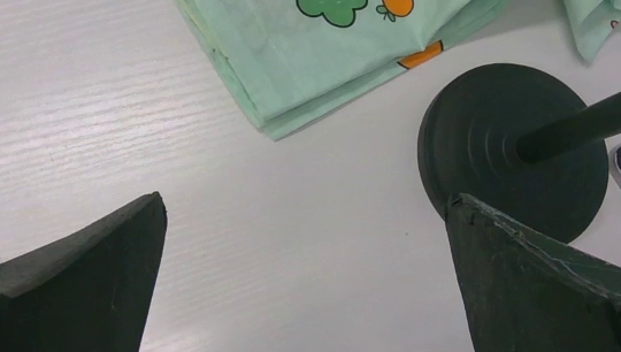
### Work out how far the spot at (209, 194) is from the camera's viewpoint.
(a) 7.3 in
(b) 10.4 in
(b)

### how far is the spot at (292, 113) from the black stand at (481, 146) in real life
(a) 2.4 in
(b) 4.2 in
(c) 1.4 in
(d) 7.2 in
(b)

### Guess how far the spot at (351, 121) is from the lens.
(a) 2.9 in
(b) 22.1 in
(c) 5.7 in
(d) 11.2 in
(d)

### Looking at this photo, what's the depth of the black stand at (481, 146)?
(a) 6.0 in
(b) 3.3 in
(c) 10.8 in
(c)

### Distance of the spot at (423, 27) from the lens?
(a) 4.9 in
(b) 7.5 in
(c) 17.5 in
(d) 11.5 in
(d)

